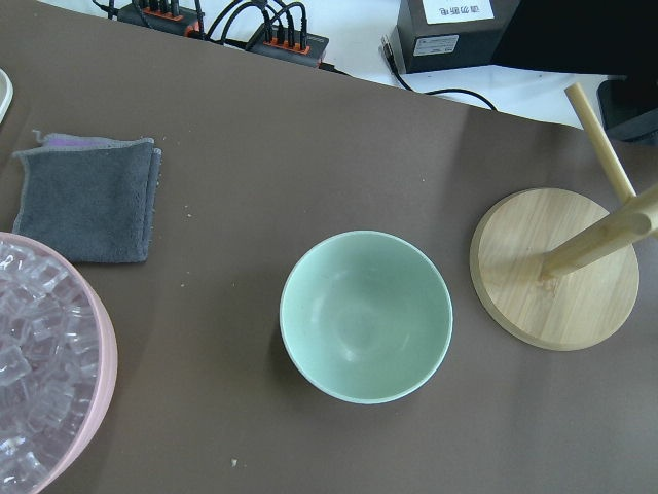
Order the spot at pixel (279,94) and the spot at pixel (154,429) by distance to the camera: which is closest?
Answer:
The spot at pixel (154,429).
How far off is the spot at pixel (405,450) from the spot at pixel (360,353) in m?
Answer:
0.087 m.
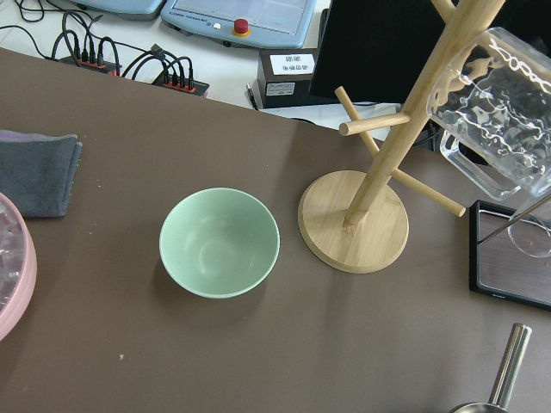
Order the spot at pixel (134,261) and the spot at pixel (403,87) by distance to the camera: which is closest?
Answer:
The spot at pixel (134,261).
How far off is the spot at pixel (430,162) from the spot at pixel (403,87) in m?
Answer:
0.120 m.
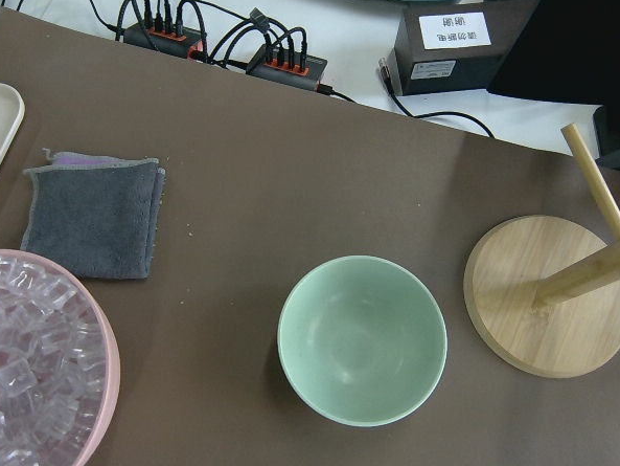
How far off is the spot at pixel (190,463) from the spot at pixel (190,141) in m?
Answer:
0.308 m.
